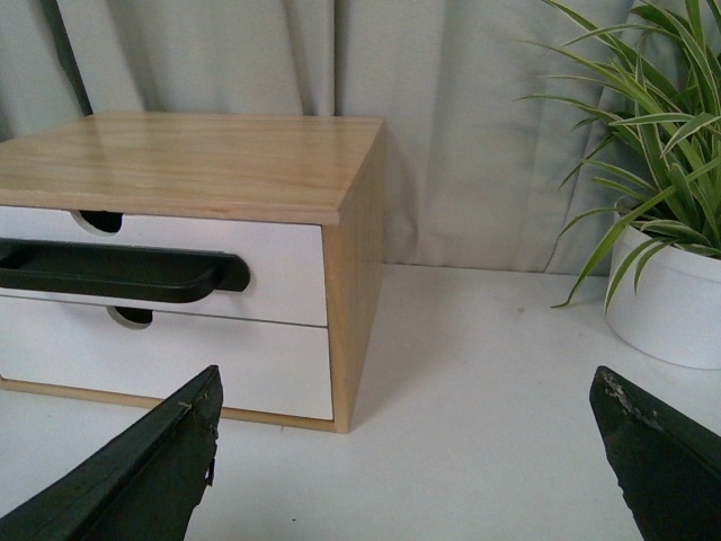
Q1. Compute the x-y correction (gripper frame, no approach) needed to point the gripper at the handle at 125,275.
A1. 16.5 centimetres left, then 7.8 centimetres down

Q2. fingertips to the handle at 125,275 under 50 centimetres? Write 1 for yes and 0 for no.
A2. 1

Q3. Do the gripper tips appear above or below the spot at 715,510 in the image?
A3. above

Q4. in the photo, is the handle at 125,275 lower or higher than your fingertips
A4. higher

